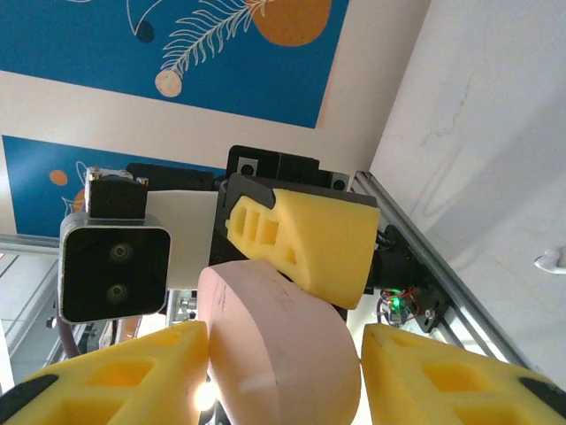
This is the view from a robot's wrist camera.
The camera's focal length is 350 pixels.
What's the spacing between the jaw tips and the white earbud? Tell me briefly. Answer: 35.0 cm away.
